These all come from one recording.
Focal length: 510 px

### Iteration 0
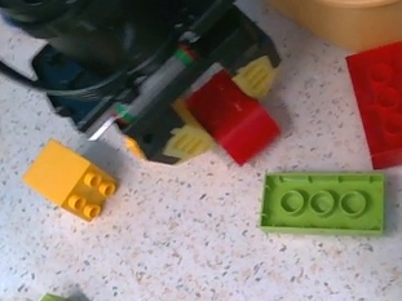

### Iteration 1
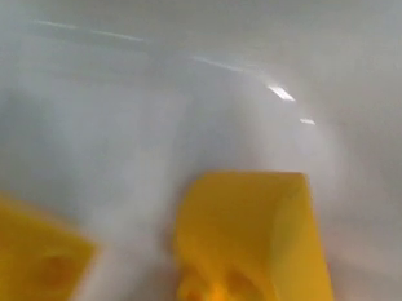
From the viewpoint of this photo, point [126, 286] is 128 millimeters away.
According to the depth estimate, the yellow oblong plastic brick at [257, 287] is 108 millimeters from the camera.
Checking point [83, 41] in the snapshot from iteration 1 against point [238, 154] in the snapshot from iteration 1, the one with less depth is point [83, 41] in the snapshot from iteration 1.
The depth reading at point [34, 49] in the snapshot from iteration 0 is 412 millimeters.
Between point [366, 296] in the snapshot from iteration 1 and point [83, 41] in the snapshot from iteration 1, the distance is 98 millimeters.
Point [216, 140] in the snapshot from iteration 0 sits 277 millimeters from the camera.
